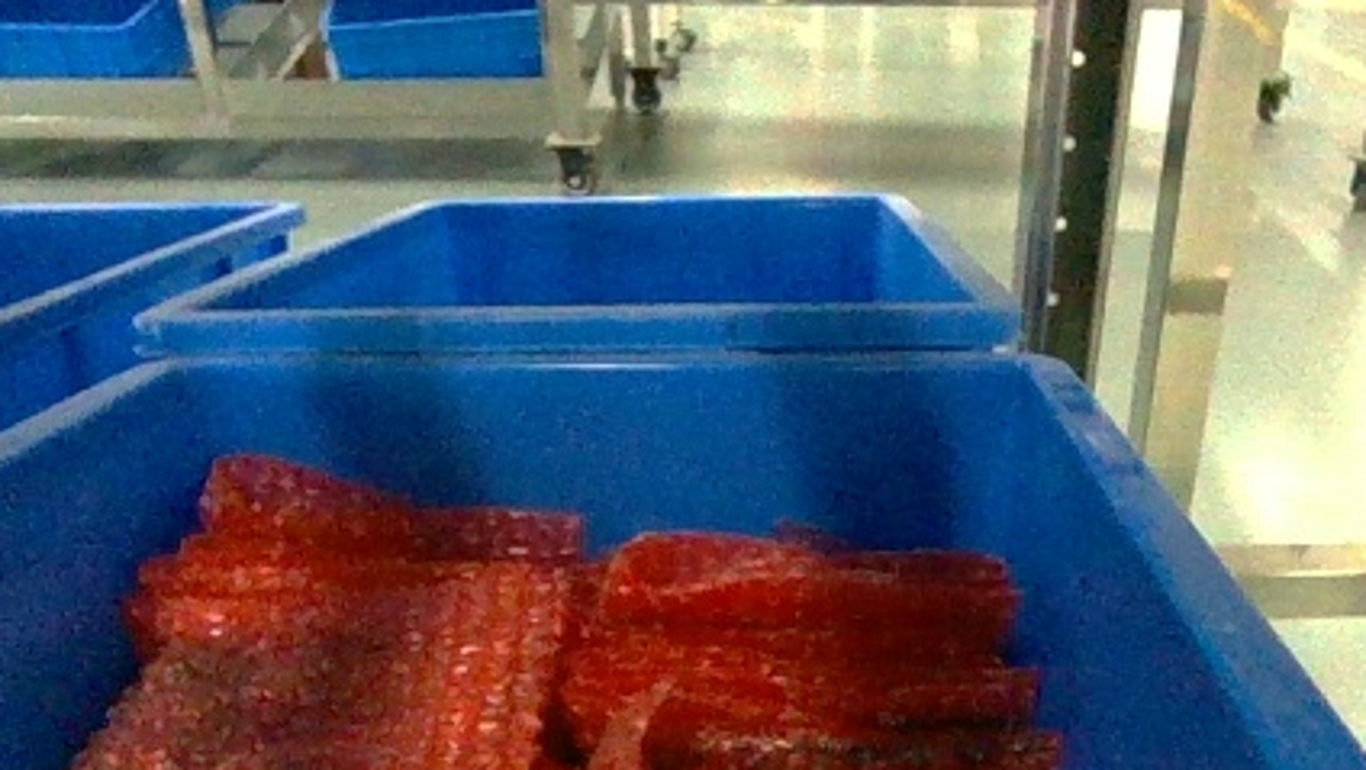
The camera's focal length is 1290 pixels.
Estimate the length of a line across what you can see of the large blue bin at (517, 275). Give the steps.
Real span ≈ 35.1 cm
Edge pixels: (226, 277), (983, 272)
Apparent span = √((983 - 226)² + (277 - 272)²) = 757 px
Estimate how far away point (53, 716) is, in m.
0.387
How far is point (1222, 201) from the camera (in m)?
0.734
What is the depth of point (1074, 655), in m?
0.375
